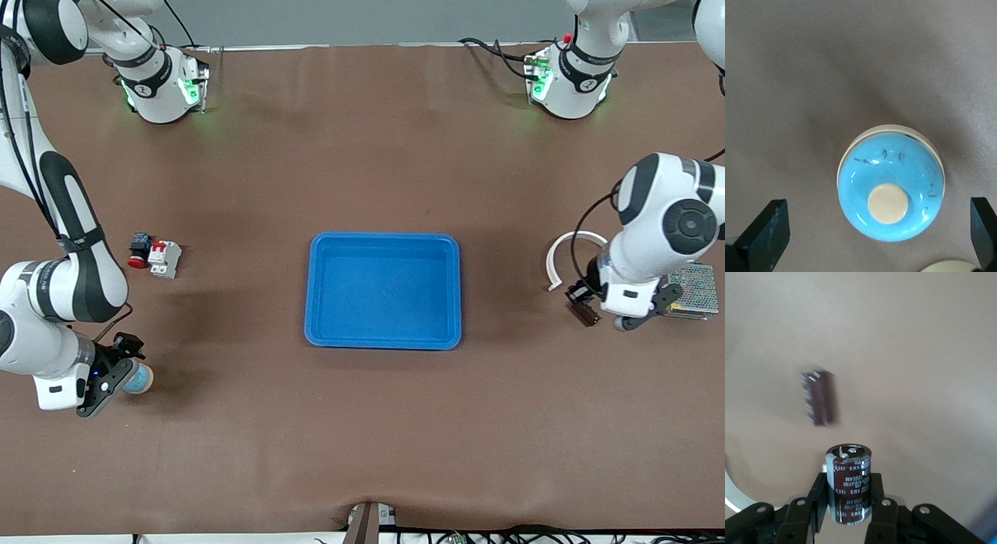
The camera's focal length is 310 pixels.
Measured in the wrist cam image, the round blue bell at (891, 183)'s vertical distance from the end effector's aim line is 1.5 centimetres up.
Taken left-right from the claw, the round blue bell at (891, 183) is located 0.7 centimetres right.
